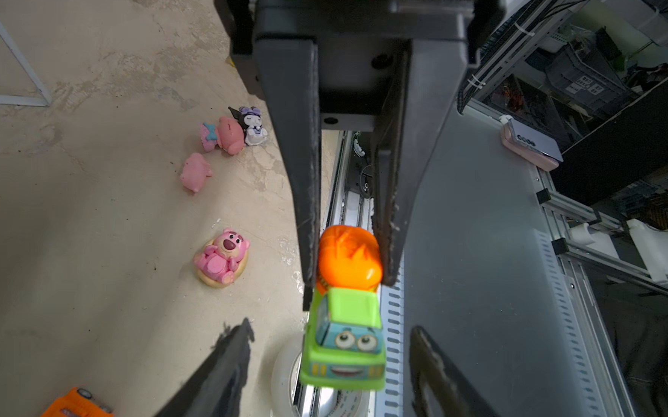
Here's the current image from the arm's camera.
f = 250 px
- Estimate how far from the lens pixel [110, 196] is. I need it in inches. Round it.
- ~12 inches
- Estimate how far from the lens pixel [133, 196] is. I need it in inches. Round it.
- ~12 inches
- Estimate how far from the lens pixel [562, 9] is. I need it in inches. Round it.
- ~20 inches
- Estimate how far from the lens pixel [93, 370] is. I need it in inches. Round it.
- ~9 inches
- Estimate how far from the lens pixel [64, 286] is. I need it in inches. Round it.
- ~10 inches
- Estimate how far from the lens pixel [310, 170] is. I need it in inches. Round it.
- ~3 inches
